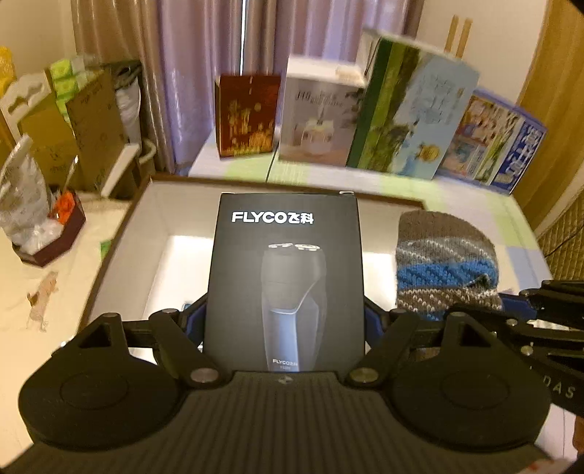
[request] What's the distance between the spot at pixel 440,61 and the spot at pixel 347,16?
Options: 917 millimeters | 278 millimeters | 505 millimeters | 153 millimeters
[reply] 917 millimeters
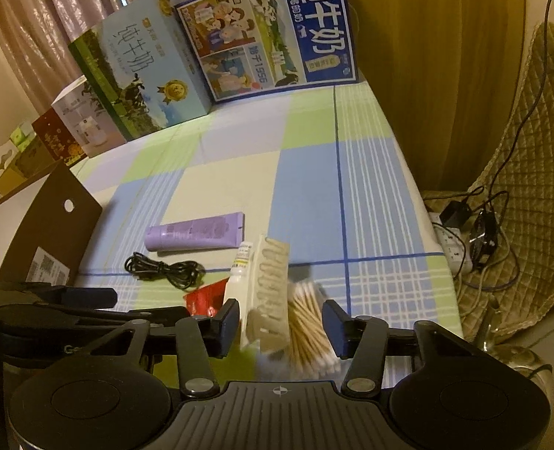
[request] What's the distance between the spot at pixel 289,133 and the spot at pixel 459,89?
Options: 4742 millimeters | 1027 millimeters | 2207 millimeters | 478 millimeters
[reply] 478 millimeters
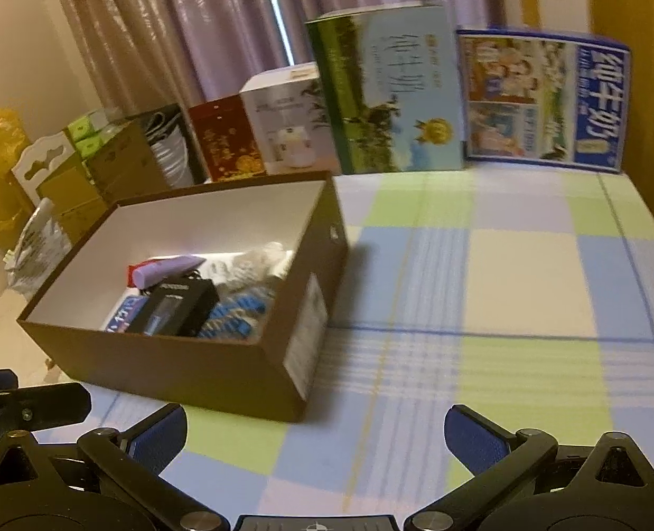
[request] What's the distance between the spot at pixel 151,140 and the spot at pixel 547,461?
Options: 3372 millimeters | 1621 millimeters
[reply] 1621 millimeters
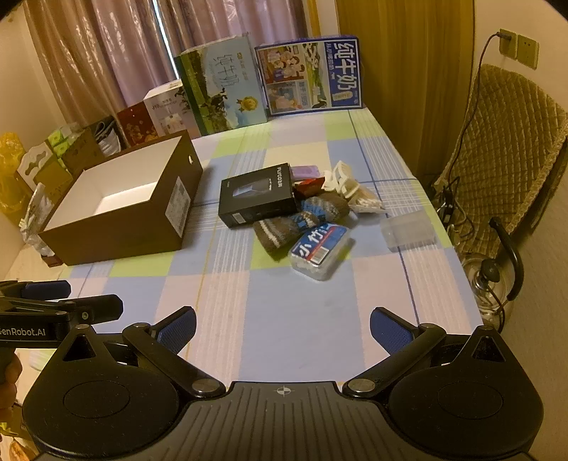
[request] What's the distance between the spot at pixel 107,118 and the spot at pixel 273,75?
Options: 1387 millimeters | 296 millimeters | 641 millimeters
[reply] 1387 millimeters
